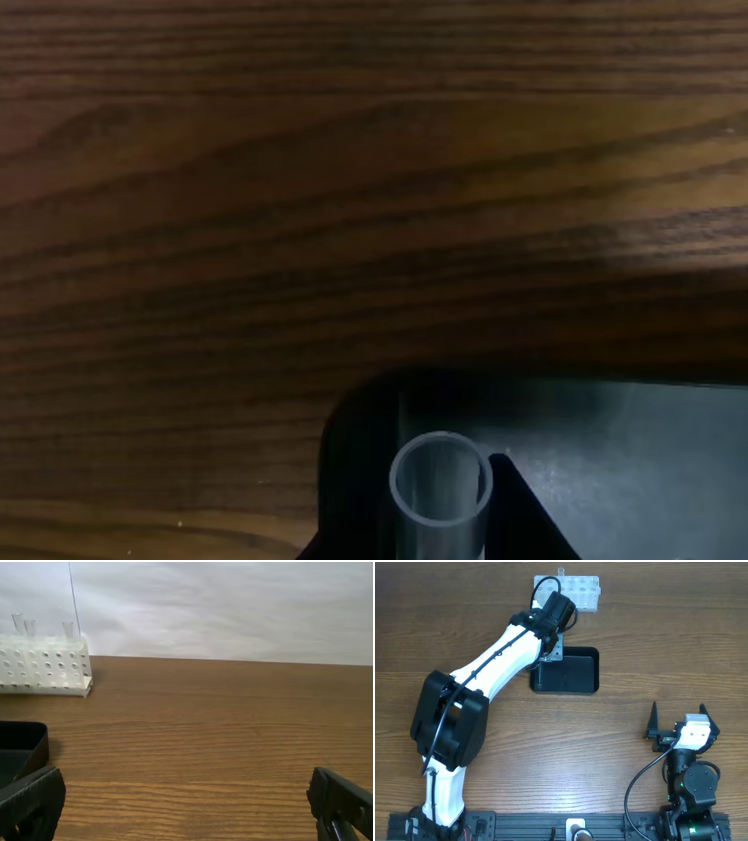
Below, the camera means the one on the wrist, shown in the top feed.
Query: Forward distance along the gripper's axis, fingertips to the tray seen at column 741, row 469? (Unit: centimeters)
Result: 4.1 centimeters
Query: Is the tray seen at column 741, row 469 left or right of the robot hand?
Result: Right
